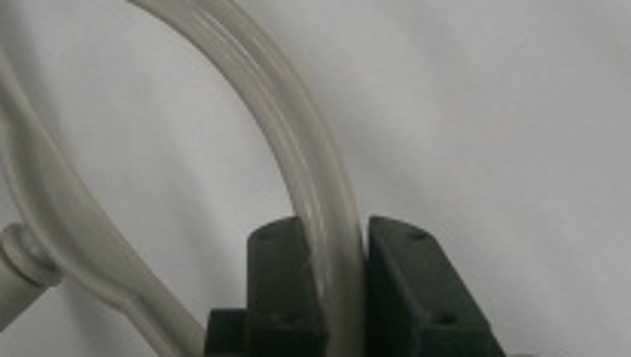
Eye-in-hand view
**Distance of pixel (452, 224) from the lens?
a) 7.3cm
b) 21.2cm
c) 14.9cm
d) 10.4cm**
b) 21.2cm

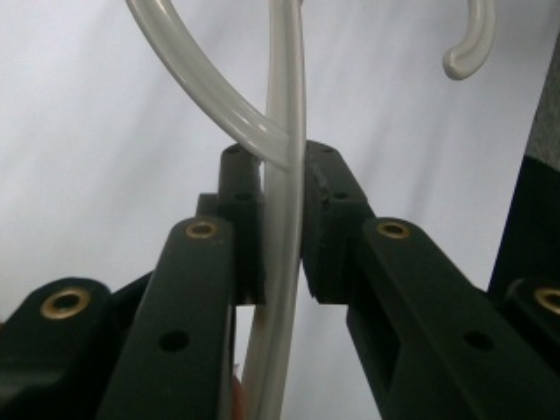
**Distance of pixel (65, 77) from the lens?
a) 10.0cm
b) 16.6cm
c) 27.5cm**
c) 27.5cm

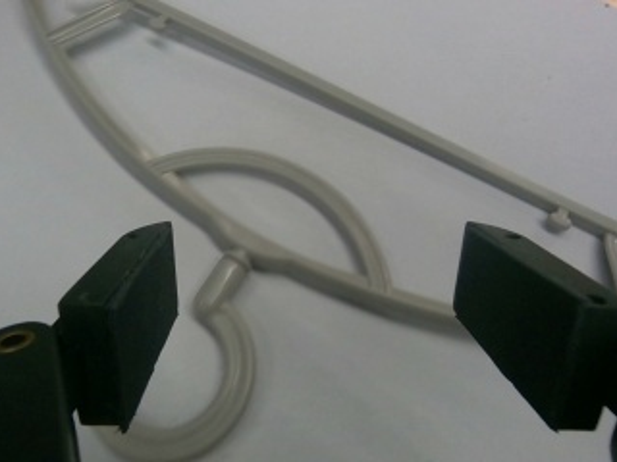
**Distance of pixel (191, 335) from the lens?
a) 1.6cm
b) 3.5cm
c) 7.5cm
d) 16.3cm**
d) 16.3cm

